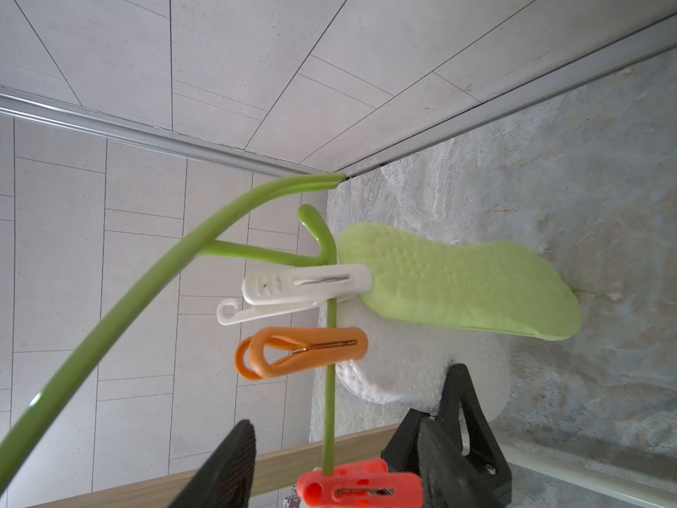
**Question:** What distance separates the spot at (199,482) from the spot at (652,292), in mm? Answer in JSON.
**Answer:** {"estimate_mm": 307}

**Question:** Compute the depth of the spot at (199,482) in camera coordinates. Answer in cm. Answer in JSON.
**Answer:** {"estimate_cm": 6.3}

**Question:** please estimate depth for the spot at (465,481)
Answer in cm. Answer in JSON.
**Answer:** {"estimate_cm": 6.4}

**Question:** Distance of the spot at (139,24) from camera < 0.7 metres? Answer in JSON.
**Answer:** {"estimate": true}

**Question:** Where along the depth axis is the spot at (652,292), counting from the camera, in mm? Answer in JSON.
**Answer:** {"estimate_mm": 215}

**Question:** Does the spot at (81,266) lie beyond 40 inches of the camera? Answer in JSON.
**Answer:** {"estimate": false}

